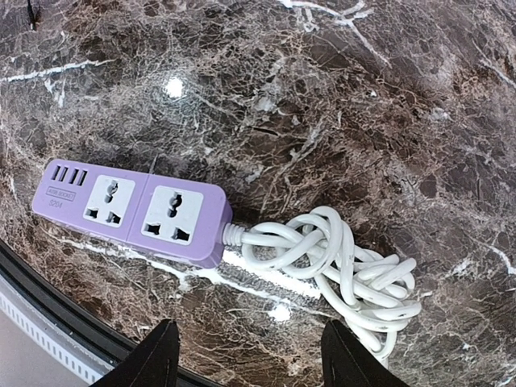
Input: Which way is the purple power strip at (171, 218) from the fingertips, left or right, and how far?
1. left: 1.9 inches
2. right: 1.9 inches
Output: 1. left: 1.9 inches
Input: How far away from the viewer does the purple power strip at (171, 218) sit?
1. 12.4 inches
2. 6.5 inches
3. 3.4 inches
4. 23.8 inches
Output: 2. 6.5 inches
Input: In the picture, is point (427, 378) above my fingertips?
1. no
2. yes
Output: 1. no
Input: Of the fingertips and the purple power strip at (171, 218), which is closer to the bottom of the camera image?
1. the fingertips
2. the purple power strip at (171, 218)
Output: 1. the fingertips
